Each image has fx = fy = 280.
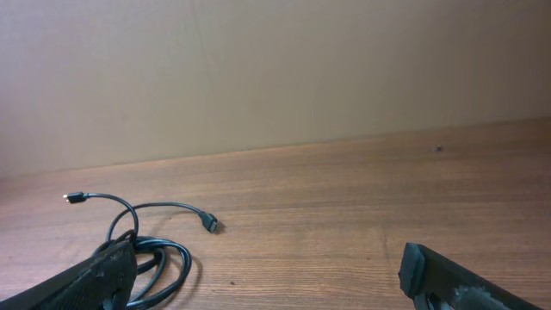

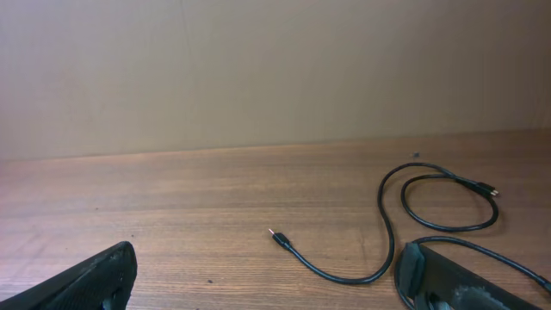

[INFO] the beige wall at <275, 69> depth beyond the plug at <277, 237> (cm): 21
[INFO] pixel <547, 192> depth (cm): 39
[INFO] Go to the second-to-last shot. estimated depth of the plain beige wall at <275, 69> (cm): 57
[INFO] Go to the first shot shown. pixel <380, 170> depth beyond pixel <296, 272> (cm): 16
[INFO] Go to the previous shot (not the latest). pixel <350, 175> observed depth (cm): 48
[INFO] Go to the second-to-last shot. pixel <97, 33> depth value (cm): 59
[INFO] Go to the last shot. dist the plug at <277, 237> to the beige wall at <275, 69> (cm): 35
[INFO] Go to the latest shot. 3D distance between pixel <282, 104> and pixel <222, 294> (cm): 40
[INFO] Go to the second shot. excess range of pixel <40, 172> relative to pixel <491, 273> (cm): 35
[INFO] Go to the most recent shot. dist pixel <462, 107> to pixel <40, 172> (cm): 94
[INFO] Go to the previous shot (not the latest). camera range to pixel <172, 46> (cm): 58
